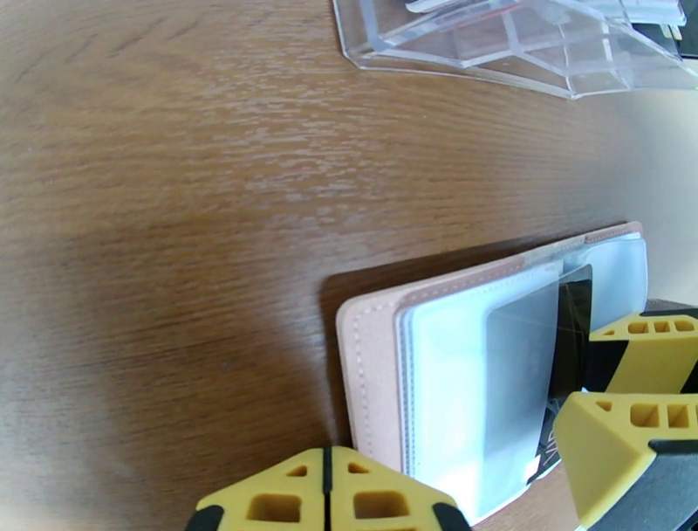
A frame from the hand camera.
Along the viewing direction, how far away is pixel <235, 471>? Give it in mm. Looks like 82 millimetres.
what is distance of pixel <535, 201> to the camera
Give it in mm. The camera is 98 millimetres from pixel <535, 201>.
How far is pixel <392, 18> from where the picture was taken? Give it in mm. That's 75 millimetres.
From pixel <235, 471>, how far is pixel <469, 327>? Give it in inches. Roughly 2.8 inches in a straight line.
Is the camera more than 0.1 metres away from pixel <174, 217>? No
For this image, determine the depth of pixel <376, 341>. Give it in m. Its depth is about 0.081 metres.
